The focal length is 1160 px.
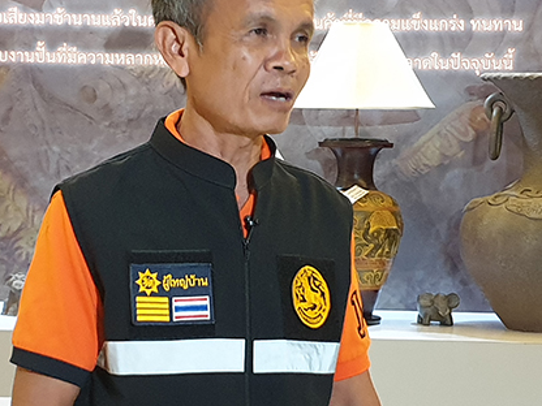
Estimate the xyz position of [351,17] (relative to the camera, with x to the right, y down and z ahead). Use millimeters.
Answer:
(270, -627, 3922)

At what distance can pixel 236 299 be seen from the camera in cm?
145

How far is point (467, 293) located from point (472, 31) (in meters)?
0.88

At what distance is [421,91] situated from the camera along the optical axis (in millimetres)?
3482

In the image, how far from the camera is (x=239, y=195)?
5.00 ft

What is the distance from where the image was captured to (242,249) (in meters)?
1.47

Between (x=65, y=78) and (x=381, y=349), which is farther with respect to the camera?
(x=65, y=78)

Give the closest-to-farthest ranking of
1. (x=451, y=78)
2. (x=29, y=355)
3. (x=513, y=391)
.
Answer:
(x=29, y=355), (x=513, y=391), (x=451, y=78)

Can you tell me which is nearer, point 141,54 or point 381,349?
point 381,349

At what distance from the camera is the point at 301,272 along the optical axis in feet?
4.93

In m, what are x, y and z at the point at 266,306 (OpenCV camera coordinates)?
(-0.01, 0.13, 1.46)

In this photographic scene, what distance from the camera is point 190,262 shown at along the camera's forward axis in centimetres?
144

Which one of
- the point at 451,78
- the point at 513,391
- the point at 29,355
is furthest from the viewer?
the point at 451,78

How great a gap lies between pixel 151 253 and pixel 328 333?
267 mm

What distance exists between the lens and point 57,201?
4.70ft

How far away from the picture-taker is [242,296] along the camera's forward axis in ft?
4.78

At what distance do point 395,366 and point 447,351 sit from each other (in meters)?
0.15

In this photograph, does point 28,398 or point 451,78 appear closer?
point 28,398

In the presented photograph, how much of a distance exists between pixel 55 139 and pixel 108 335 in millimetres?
2650

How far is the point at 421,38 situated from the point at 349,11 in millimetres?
258

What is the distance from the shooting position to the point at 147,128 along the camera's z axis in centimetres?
397

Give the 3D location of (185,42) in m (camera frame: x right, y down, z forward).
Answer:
(-0.11, -0.21, 1.48)

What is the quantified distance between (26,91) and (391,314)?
145cm
